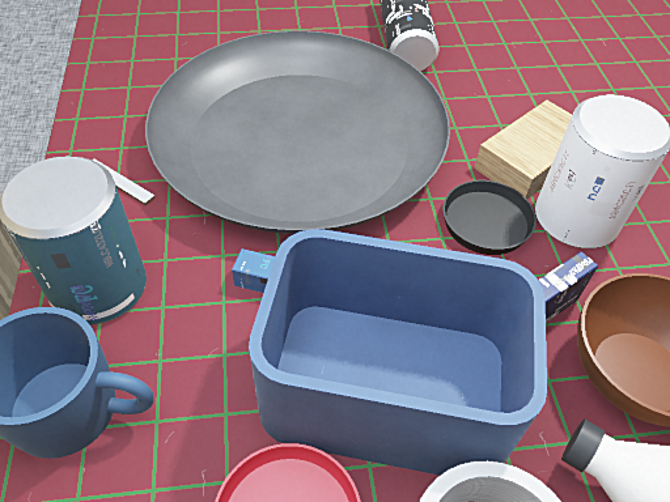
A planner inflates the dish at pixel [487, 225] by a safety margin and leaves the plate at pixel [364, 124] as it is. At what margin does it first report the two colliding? 2.1 cm.
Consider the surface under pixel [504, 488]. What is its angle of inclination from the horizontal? 90 degrees.
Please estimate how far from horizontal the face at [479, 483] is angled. 89 degrees.
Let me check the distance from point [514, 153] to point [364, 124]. 15.1 cm.
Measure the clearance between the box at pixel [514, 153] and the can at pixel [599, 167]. 0.6 cm.
